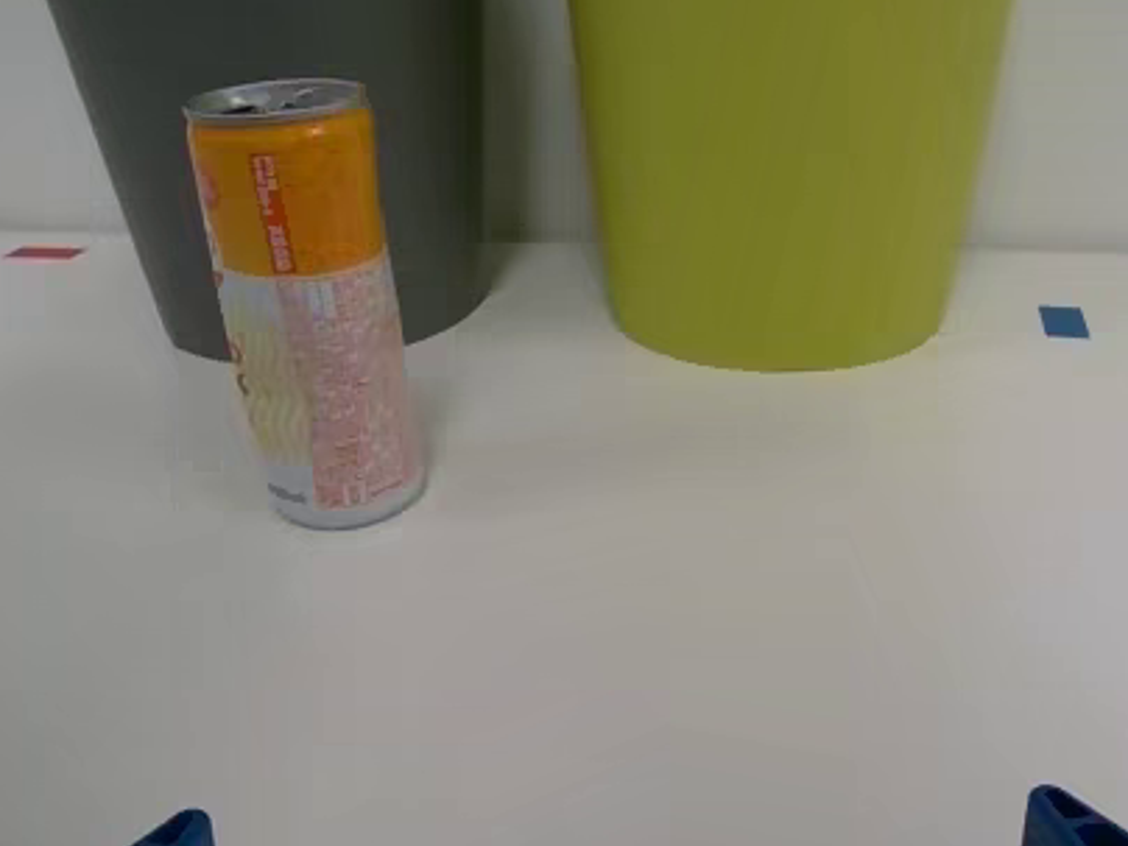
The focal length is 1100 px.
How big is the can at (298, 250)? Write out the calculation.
Actual size: about 13.9 cm
Edge pixels: (273, 82), (339, 527)
Apparent size = sqrt((339 - 273)^2 + (527 - 82)^2) = 450 px
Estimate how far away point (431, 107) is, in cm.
46.1
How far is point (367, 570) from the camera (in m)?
0.345
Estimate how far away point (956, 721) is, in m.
0.277
